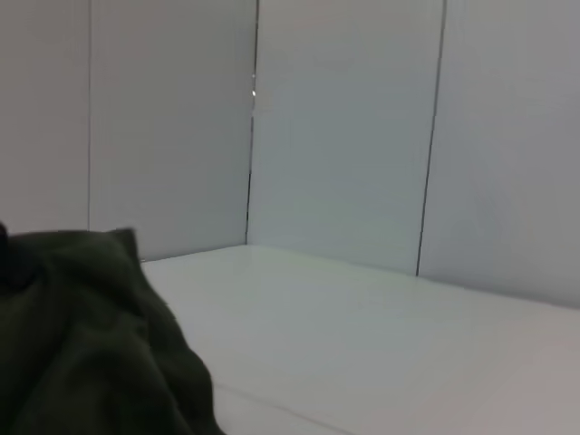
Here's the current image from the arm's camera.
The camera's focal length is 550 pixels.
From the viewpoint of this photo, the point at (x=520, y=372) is 548 mm away.
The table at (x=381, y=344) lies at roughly 607 mm from the camera.
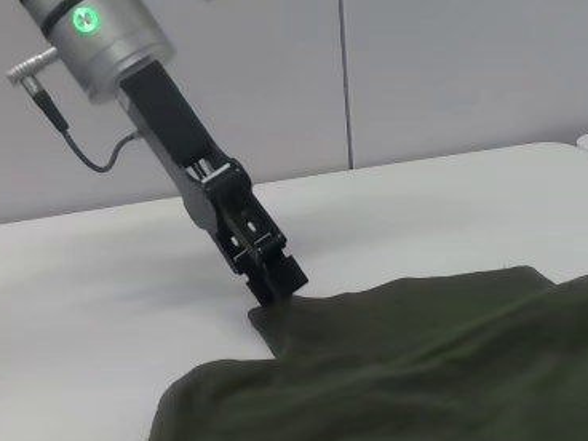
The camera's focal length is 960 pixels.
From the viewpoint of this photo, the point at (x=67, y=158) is 805 mm away.
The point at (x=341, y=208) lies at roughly 767 mm from the camera.
